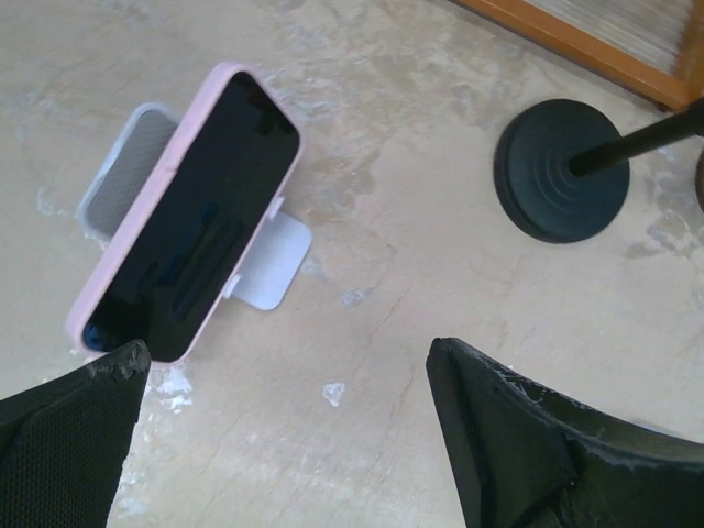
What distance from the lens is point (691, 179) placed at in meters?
0.417

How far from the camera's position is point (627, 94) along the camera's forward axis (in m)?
0.403

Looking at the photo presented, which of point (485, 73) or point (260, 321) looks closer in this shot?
point (260, 321)

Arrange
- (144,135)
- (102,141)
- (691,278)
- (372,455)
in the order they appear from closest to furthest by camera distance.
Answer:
(144,135) < (102,141) < (372,455) < (691,278)

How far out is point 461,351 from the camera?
0.452 feet

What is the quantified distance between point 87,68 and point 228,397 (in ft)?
0.789

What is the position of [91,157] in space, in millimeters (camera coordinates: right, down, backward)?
(-173, -70, -302)

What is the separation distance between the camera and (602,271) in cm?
39.4

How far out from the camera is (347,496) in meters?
0.338

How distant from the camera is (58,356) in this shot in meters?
0.294

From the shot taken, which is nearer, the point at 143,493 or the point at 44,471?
the point at 44,471

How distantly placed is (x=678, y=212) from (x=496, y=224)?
0.169 m

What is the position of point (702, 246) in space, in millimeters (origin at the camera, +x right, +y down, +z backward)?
(297, -14, -418)

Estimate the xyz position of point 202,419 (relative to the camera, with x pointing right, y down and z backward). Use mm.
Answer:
(-102, 106, -315)

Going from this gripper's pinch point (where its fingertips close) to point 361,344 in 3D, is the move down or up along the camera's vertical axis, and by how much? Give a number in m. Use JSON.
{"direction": "down", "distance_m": 0.032}

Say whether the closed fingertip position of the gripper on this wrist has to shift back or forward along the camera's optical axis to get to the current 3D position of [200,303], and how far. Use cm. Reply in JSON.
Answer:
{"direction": "forward", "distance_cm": 10.2}

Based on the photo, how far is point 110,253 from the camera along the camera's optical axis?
0.642 feet

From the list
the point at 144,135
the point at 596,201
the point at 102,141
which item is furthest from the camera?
the point at 596,201

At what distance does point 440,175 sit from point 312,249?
11.2 centimetres

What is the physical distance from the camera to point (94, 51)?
0.304 meters

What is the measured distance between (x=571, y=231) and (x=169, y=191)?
11.74 inches

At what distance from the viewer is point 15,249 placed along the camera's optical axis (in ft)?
0.948

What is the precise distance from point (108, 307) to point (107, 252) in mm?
24

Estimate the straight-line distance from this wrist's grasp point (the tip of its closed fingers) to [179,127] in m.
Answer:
0.119

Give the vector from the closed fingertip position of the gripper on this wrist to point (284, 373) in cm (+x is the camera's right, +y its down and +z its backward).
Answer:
(-3.1, 5.0, -18.2)

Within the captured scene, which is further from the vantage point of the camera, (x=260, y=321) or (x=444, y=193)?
(x=444, y=193)

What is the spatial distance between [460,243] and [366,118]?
4.59 inches
